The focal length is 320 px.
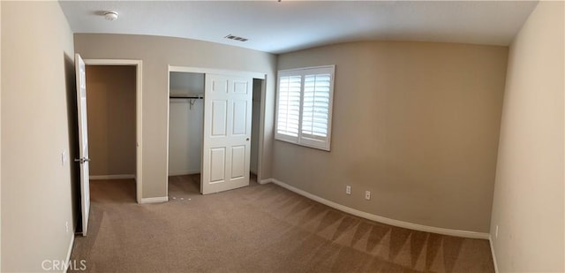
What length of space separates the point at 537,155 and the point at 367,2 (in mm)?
1587

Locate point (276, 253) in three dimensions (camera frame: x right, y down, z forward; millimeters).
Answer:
(-56, 1143, 3109)

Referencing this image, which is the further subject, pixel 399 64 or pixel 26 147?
pixel 399 64

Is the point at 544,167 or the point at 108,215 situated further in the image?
the point at 108,215

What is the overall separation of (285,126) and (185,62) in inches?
71.9

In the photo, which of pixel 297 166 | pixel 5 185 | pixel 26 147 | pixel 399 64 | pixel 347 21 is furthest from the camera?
pixel 297 166

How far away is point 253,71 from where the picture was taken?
16.7 ft

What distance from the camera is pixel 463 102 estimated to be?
3537 millimetres

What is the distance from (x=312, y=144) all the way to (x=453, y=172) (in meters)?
1.89

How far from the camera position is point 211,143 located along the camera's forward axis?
15.9ft

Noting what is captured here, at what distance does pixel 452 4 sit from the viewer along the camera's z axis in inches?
94.5

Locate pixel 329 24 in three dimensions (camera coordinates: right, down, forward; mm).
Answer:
(480, -1139, 3221)

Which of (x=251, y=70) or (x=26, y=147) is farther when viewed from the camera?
(x=251, y=70)

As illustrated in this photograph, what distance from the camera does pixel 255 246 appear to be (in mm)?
3221

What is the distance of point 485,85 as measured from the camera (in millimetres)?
3453

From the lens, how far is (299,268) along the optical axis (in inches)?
112

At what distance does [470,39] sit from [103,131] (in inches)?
218

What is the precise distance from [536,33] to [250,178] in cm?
454

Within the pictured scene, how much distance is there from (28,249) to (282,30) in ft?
9.61

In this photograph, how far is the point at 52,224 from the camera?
231 centimetres

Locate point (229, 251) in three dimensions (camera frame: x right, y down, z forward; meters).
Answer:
(-0.52, 1.13, 3.11)

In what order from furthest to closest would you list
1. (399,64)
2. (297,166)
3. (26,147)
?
(297,166), (399,64), (26,147)

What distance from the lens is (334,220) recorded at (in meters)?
3.99
